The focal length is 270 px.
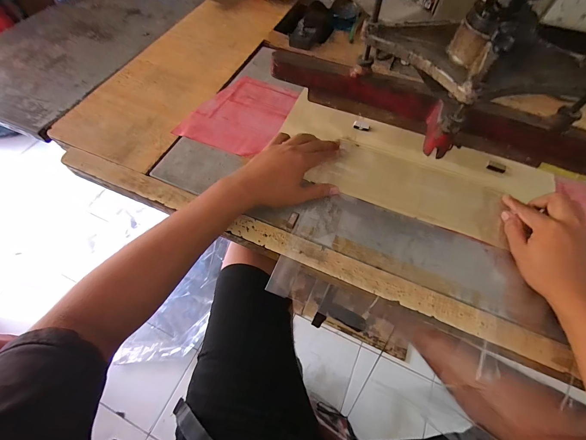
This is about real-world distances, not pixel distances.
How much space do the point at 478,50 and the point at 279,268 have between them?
1.044 ft

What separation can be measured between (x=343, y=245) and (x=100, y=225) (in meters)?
1.50

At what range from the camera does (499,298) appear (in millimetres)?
344

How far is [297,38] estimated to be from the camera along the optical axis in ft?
1.98

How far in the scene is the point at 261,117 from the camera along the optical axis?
19.48 inches

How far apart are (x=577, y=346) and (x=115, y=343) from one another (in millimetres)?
517

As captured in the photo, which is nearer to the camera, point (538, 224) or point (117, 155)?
point (538, 224)

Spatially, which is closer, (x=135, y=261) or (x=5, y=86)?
(x=135, y=261)

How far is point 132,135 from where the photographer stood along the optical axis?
1.532 feet

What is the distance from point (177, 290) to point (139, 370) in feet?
1.08

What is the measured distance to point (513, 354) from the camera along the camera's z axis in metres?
0.32

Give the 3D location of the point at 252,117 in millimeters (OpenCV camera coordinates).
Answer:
(-73, -186, 495)

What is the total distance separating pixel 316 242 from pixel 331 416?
673 mm

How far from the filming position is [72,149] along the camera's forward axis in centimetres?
45.6

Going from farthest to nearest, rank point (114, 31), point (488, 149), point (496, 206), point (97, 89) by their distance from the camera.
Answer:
point (114, 31) > point (97, 89) > point (496, 206) > point (488, 149)

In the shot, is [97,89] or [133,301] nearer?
[133,301]

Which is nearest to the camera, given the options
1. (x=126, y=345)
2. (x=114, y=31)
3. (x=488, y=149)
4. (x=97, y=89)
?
(x=488, y=149)

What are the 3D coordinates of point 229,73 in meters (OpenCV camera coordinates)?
(-0.131, -0.304, 0.564)

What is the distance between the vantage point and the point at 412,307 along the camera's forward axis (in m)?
0.34

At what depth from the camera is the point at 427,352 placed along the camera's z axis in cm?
52.0

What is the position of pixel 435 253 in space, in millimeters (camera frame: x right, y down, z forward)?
(194, 46, 370)

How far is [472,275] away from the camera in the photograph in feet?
1.17

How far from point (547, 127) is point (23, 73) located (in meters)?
0.91
